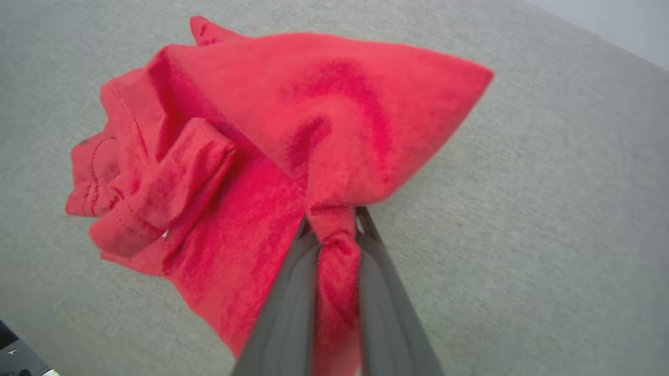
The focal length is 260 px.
Quick one: depth of pixel (422, 243) in meters? Tell me briefly. Close to 0.165 m.
Is pixel (592, 276) nearer to the camera than pixel (67, 96), or the other way round? Tell me briefly. Looks like pixel (592, 276).
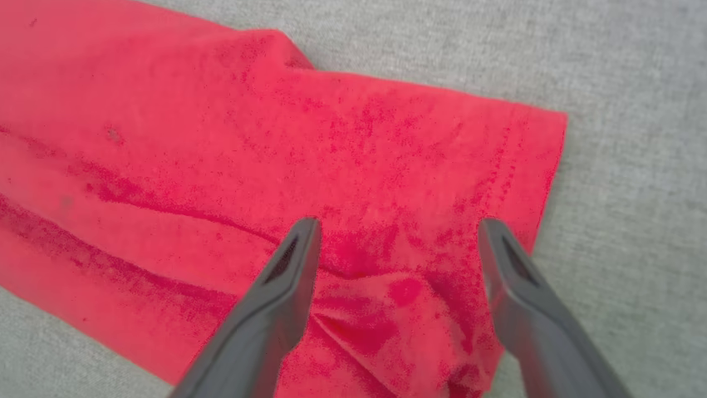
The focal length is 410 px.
Quick one: depth of the garment at (197, 120) in meters? Tell me briefly. Close to 0.160 m.
Is pixel (309, 151) nearer to the camera than pixel (70, 350), or the other way round? Tell me briefly. Looks like pixel (309, 151).
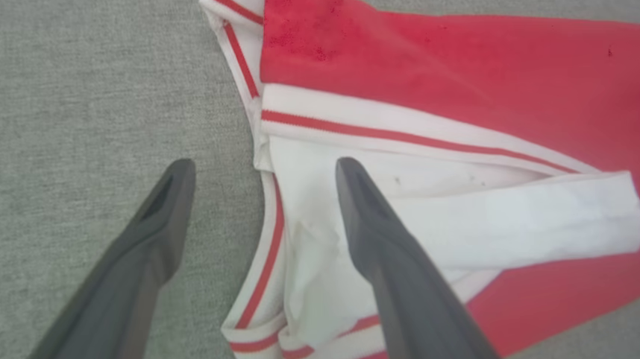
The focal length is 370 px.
Quick one: depth of the garment at (475, 82) in meters? Tell me briefly. Close to 0.182 m.
Is pixel (597, 1) nearer to the camera than pixel (392, 61), or the other way round? Tell me briefly. Looks like pixel (392, 61).
